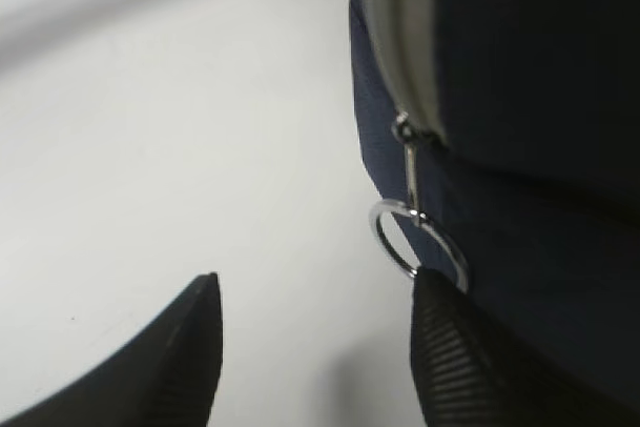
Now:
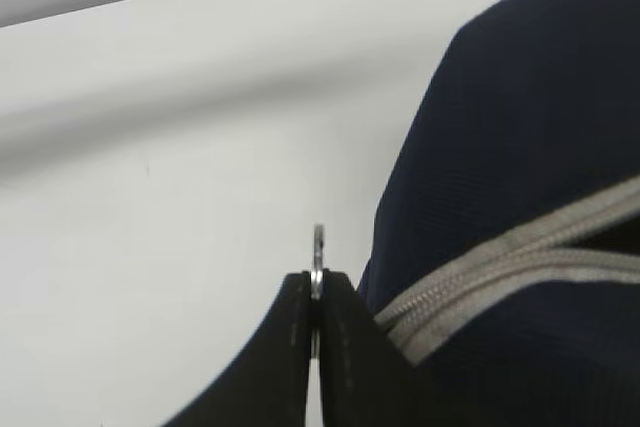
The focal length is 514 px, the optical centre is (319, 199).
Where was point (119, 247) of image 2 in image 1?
[86, 135]
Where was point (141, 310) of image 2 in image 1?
[115, 195]
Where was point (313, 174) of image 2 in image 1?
[311, 19]
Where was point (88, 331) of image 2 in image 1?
[54, 226]
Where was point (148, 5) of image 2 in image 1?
out of view
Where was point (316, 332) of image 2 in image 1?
on the gripper
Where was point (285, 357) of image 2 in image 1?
on the gripper
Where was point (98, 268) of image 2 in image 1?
[63, 160]
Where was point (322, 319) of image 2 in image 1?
on the gripper
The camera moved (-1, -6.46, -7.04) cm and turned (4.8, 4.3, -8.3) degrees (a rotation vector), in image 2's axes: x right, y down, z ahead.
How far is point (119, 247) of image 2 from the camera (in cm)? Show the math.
In image 1: (86, 135)
Lens distortion: small
Without the rotation = (86, 135) rotated by (-4.8, -4.3, 8.3) degrees = (50, 140)
Disparity in y = 140 − 247 = -107 px
Pixels from centre = 140 − 199 = -59 px
Depth = (focal length × move down − pixels from centre × move ahead) ÷ disparity = (514 × (-6.46) − (-59) × (-7.04)) ÷ (-107) = (-3320.44 − 415.36) ÷ (-107) = -3735.8 ÷ (-107) = 34.9 cm
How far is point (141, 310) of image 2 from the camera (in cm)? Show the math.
In image 1: (115, 195)
Lens distortion: small
Without the rotation = (115, 195) rotated by (-4.8, -4.3, 8.3) degrees = (69, 205)
Disparity in y = 205 − 310 = -105 px
Pixels from centre = 205 − 199 = 6 px
Depth = (focal length × move down − pixels from centre × move ahead) ÷ disparity = (514 × (-6.46) − 6 × (-7.04)) ÷ (-105) = (-3320.44 − (-42.24)) ÷ (-105) = -3278.2 ÷ (-105) = 31.2 cm
